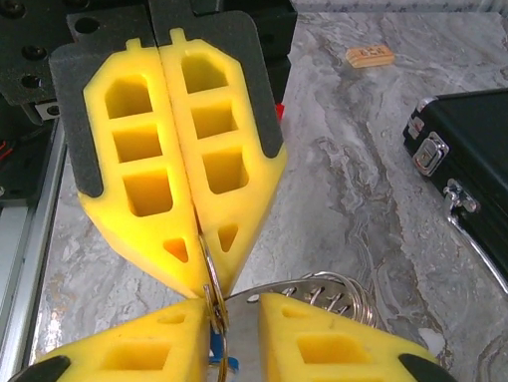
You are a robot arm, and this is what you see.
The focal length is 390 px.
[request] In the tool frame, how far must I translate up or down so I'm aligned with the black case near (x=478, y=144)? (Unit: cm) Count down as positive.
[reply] 5.7
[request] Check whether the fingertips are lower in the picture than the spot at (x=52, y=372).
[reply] no
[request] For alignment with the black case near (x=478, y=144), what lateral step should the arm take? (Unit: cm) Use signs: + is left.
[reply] -22.2
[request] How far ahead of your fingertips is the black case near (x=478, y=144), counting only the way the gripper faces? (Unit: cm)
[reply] 25.0
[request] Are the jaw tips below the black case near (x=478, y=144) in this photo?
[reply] yes
